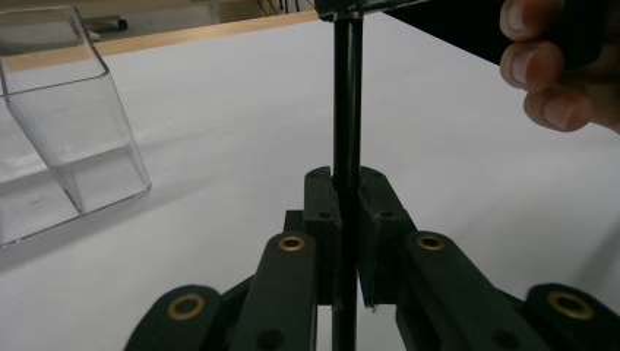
<question>Which one is more in the foreground, the spot at pixel x=154, y=24 or the spot at pixel x=220, y=284?
A) the spot at pixel x=220, y=284
B) the spot at pixel x=154, y=24</question>
<answer>A</answer>
<question>Where along the depth axis is the spot at pixel x=179, y=240, counting from the camera?
A) 190 mm
B) 267 mm</question>
<answer>A</answer>
<question>Tell me how far into the scene the spot at pixel x=417, y=18 sits, measured from the camera.
A) 2550 mm
B) 266 mm
C) 1201 mm
D) 565 mm</question>
<answer>C</answer>
<question>Work out how far the spot at pixel x=594, y=294 is from the spot at pixel x=154, y=24.
A) 2233 mm
B) 4251 mm</question>
<answer>A</answer>
<question>Compute the norm of the vector from the spot at pixel x=129, y=224 to the spot at pixel x=179, y=240.
A) 76 mm
B) 35 mm</question>
<answer>B</answer>
<question>How far apart, point to point, are the spot at pixel x=220, y=284 and the spot at pixel x=541, y=266?
A) 100 mm
B) 386 mm
C) 196 mm
D) 758 mm</question>
<answer>C</answer>
<question>Checking: how far is the spot at pixel x=594, y=294 from my camera right now?
A) 315 mm
B) 109 mm
C) 536 mm
D) 186 mm</question>
<answer>D</answer>
